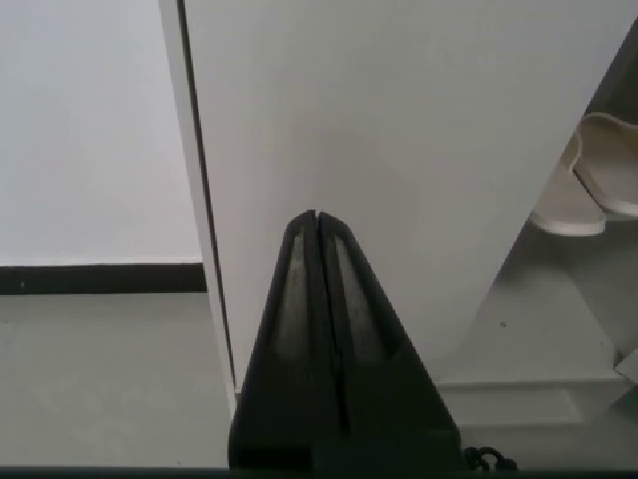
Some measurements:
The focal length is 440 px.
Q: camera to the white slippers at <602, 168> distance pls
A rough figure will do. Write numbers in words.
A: four hundred forty-seven millimetres
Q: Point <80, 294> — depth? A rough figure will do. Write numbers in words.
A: seven hundred one millimetres
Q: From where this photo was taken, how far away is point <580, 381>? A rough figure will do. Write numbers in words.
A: five hundred thirty millimetres
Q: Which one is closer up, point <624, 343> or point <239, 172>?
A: point <239, 172>
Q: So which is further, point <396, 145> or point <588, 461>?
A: point <588, 461>
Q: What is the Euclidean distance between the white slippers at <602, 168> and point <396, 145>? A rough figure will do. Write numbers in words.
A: two hundred eighty-seven millimetres
